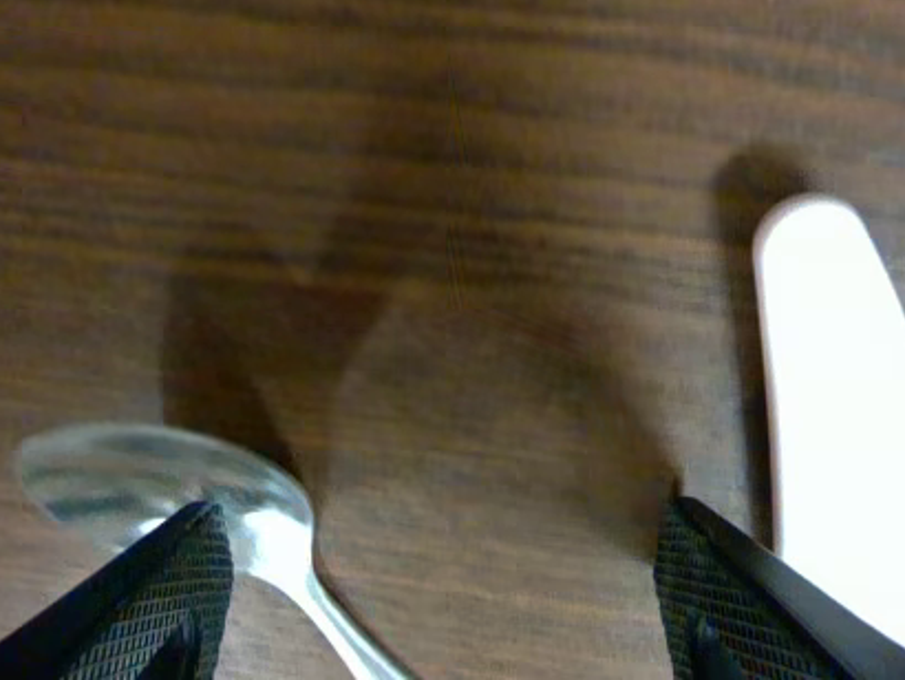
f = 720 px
tool-frame move to the metal spoon at (109, 473) (cm; positive means right and up and forward)	(-4.8, 0.3, 0.9)
